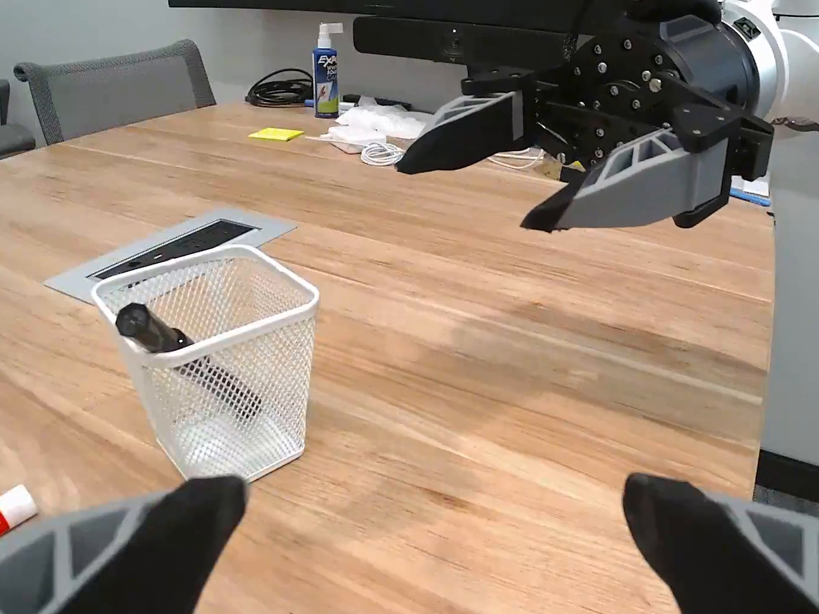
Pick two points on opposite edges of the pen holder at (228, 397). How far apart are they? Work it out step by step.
Real span ~ 13.3 cm
Opposite edges: (187, 256), (282, 464)
Span in pixels = sqrt((282 - 187)**2 + (464 - 256)**2) = 229 px
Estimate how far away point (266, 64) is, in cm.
145.9
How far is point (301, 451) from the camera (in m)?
0.349
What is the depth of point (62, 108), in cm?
99.9
